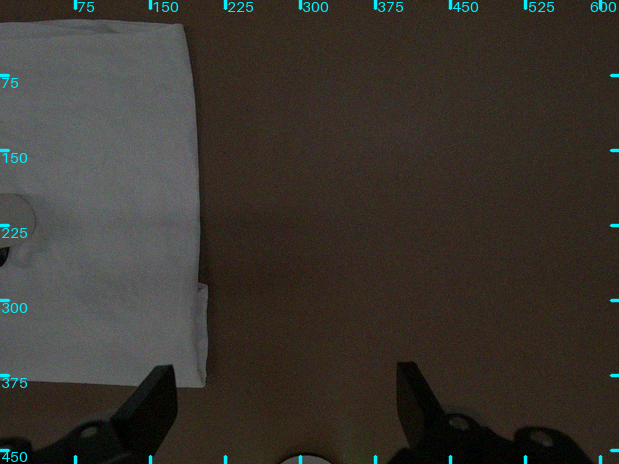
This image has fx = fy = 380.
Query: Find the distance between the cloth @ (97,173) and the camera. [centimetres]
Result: 60.6
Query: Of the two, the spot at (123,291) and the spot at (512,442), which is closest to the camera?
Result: spot at (512,442)
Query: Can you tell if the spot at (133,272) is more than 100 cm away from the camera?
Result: no
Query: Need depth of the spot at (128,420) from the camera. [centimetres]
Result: 11.3
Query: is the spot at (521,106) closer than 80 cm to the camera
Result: yes
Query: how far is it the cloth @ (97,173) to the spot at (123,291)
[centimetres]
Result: 20.1
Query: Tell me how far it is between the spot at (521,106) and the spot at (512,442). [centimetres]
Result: 60.5
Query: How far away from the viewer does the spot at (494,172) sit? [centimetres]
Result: 59.6
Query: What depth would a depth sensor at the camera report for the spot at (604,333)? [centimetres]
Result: 63.6
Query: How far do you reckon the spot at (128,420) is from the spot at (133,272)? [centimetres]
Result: 57.2
